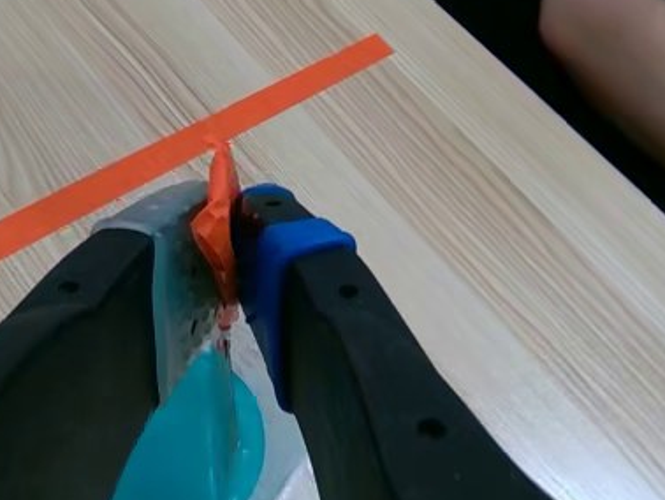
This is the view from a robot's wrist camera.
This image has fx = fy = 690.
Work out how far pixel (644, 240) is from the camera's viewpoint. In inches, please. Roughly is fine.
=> 17 inches.
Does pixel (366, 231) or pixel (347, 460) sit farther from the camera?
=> Pixel (366, 231).
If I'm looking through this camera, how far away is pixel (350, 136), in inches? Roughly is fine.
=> 16 inches.
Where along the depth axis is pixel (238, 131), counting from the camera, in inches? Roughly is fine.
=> 16 inches.
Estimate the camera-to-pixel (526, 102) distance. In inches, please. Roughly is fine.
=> 18 inches.
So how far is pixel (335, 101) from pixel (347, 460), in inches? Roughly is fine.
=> 15 inches.
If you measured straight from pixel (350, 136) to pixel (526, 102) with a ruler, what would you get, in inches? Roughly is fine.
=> 5 inches.
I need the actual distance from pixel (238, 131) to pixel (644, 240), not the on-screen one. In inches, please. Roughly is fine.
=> 10 inches.
